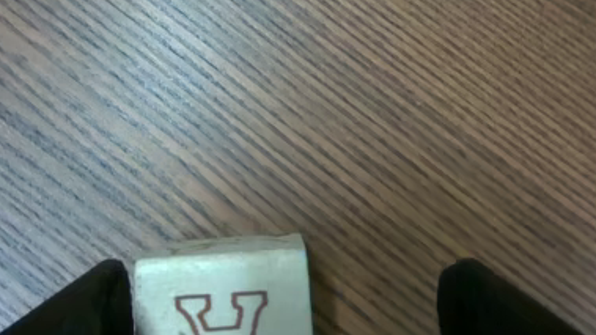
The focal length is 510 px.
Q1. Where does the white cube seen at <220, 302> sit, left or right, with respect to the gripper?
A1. left

